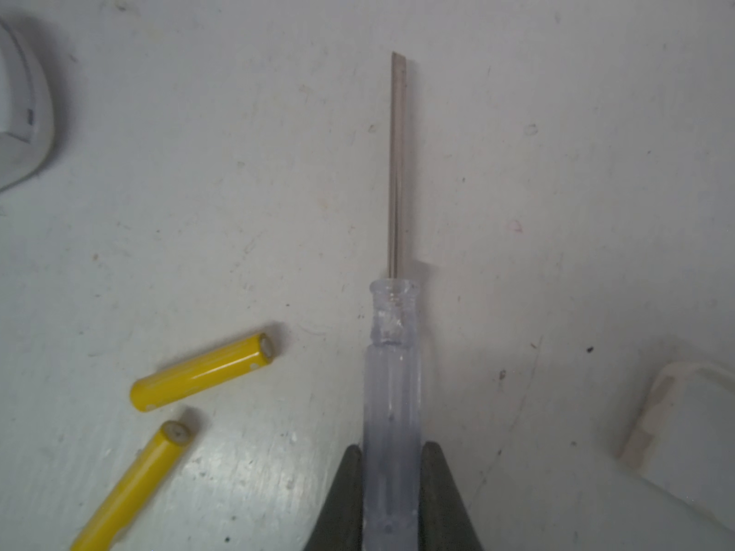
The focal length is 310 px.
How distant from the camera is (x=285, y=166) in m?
0.112

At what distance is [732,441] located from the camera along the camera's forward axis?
7.8cm

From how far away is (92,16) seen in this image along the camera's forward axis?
13.0 cm

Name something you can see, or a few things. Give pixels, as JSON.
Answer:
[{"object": "screwdriver", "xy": [393, 382]}]

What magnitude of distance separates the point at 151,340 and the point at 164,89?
0.087 metres

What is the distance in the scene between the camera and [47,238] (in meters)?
0.118

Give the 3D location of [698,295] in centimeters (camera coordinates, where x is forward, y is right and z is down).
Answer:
(9.0, 10.3, 0.6)

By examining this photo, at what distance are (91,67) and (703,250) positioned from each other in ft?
0.735

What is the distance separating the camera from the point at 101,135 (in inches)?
4.79

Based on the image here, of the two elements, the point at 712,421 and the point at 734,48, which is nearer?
the point at 712,421

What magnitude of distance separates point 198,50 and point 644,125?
16.1 cm

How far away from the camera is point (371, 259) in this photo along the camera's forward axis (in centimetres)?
10.3

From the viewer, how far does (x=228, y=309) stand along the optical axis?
4.15 inches

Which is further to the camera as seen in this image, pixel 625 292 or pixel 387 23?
pixel 387 23

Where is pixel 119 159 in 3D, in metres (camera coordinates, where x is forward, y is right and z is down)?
(0.119, -0.090, -0.039)

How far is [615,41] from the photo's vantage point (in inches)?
4.19

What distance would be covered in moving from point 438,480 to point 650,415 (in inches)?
2.72
